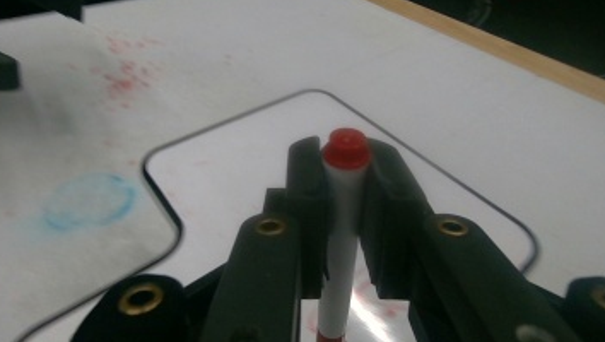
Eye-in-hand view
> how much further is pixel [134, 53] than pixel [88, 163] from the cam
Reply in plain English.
Seen from the camera, pixel [134, 53] lies further off than pixel [88, 163] by about 10.4 cm.
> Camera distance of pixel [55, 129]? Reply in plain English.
Relative to the camera, pixel [55, 129] sits at a depth of 26.7 cm.
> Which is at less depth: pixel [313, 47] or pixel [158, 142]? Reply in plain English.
Pixel [313, 47] and pixel [158, 142] differ in depth, and the closer of them is pixel [158, 142].
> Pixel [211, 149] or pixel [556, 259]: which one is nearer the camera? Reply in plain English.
Between pixel [211, 149] and pixel [556, 259], the one more in the foreground is pixel [556, 259].
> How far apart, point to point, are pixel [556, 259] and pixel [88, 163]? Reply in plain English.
Between pixel [556, 259] and pixel [88, 163], the distance is 29.2 cm.
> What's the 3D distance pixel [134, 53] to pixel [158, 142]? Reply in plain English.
A straight line from pixel [134, 53] to pixel [158, 142] would be 13.8 cm long.
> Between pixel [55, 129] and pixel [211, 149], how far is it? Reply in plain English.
Pixel [211, 149] and pixel [55, 129] are 11.7 cm apart.
